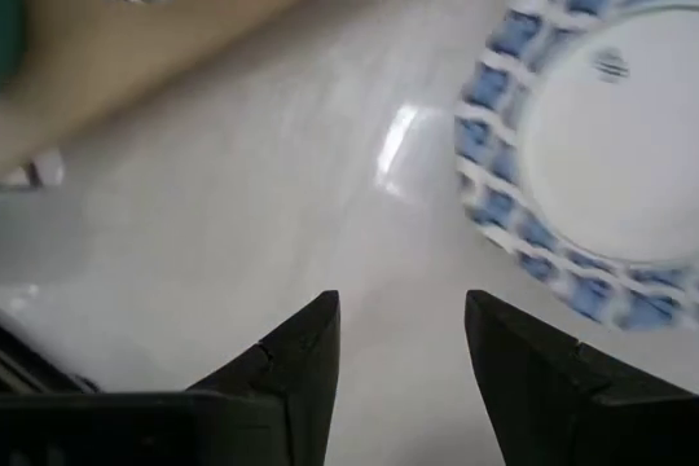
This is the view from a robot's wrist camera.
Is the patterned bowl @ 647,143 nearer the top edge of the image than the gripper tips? Yes
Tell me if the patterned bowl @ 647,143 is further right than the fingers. Yes
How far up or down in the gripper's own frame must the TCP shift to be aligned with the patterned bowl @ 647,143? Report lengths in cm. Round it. up 3
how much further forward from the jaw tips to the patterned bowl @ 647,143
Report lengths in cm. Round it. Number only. 12
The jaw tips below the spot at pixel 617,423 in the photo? No
